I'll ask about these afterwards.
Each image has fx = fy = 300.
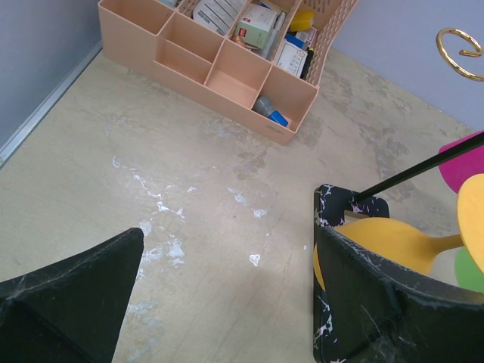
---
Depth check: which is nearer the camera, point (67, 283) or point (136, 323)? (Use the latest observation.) point (67, 283)
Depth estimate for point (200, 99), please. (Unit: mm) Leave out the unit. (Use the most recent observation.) 472
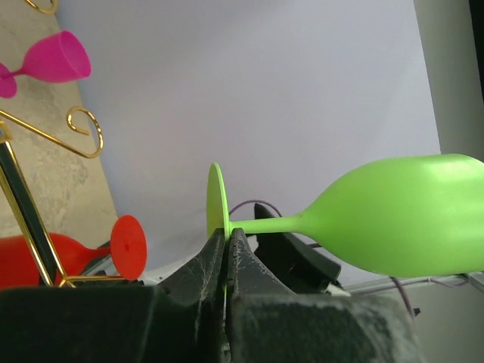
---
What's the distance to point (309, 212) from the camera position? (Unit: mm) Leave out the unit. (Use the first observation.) 474
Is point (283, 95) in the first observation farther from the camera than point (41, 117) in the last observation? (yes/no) no
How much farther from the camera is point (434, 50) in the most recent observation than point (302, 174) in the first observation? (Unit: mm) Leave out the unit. 1289
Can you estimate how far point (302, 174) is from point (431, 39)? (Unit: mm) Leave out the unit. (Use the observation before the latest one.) 417
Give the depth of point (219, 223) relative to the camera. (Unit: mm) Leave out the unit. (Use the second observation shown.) 152
